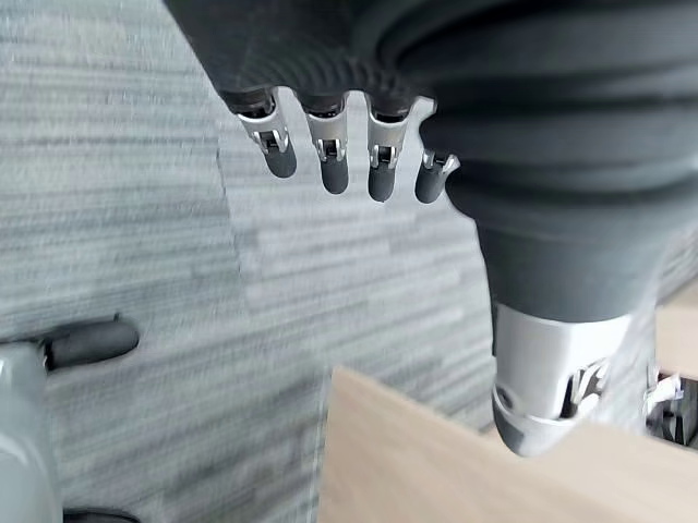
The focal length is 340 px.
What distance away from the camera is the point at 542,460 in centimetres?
35.3

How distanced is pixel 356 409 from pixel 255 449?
21.9 cm

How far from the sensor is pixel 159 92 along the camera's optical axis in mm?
547

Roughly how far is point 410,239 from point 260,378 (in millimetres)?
483

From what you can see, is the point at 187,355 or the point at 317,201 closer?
the point at 187,355

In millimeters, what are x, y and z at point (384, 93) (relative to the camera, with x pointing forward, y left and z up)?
(80, -6, 44)

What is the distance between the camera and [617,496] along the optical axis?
301mm

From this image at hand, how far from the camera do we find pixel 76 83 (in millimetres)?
490

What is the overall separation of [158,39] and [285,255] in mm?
399

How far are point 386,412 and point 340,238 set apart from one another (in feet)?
1.235

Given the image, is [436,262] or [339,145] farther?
[436,262]

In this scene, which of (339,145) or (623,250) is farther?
(339,145)

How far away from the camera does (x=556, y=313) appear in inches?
2.54

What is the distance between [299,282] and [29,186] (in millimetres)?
422

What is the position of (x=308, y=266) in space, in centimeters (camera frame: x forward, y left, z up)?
(70.2, 10.1, 3.0)

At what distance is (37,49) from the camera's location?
463 millimetres

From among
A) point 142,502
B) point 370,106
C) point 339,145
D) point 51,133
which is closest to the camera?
point 370,106

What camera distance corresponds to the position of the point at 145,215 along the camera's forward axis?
543 millimetres

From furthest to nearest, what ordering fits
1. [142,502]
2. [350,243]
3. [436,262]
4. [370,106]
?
[436,262], [350,243], [142,502], [370,106]

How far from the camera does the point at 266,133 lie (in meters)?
0.142

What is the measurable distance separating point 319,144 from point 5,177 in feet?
1.774

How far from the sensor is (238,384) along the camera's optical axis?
629 mm

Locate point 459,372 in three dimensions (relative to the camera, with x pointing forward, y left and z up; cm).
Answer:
(98.0, -29.6, -26.4)
